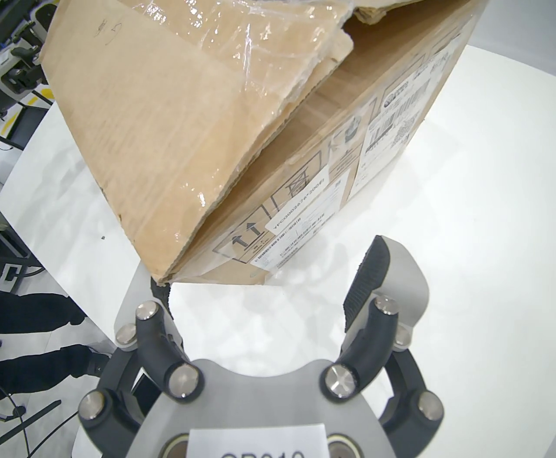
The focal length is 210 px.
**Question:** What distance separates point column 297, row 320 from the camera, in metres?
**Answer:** around 0.225 m

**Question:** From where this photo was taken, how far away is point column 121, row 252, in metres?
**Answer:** around 0.307 m

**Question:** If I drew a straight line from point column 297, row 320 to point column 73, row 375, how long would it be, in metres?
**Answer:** around 1.148 m

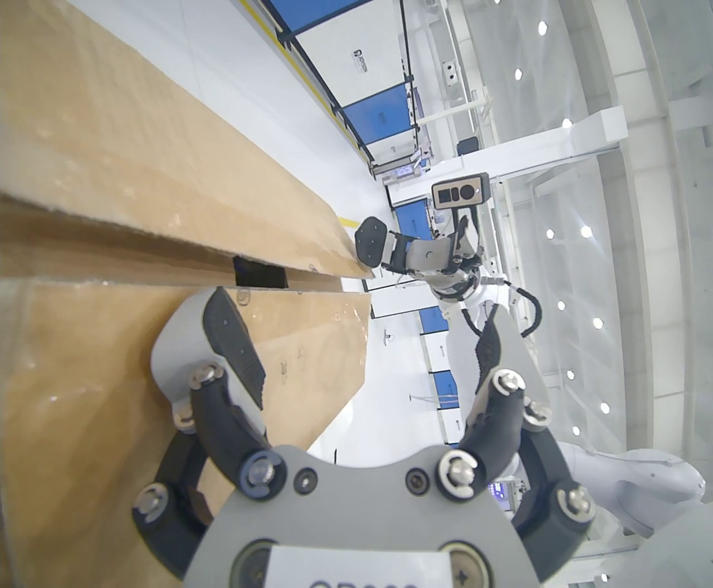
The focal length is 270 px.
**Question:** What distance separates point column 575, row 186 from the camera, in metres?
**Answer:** around 4.993 m

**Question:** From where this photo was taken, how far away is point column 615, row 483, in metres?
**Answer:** around 0.414 m

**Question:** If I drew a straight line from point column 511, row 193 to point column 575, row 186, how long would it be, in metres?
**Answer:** around 1.239 m

